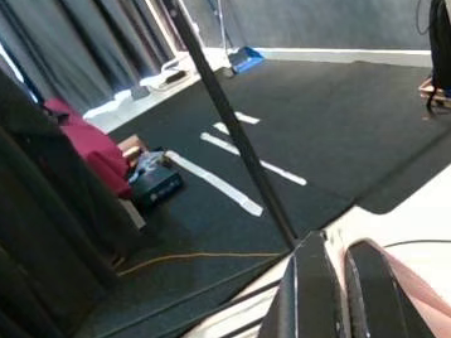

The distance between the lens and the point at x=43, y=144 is 1085 mm.
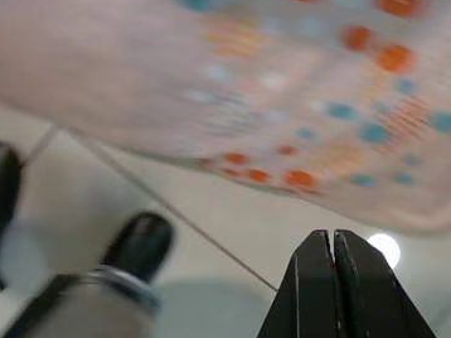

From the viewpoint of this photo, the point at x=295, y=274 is 87 mm away.
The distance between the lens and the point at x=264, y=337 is 77 mm.
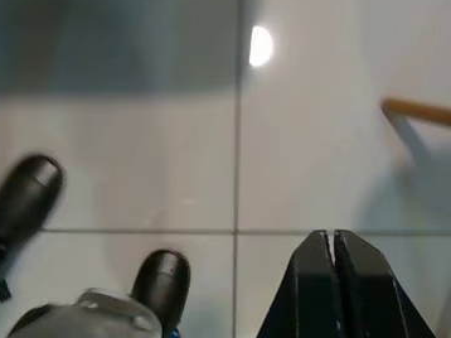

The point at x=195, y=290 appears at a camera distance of 705 mm.
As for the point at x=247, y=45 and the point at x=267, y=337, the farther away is the point at x=247, y=45.
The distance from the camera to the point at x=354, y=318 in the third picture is 75 mm.
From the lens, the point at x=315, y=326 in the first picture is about 74 mm away.
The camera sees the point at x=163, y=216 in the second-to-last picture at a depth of 717 mm.
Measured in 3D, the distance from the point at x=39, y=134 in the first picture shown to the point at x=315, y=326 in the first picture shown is 1074 mm.
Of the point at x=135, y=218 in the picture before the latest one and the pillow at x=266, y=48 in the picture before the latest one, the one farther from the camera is the point at x=135, y=218 in the picture before the latest one.
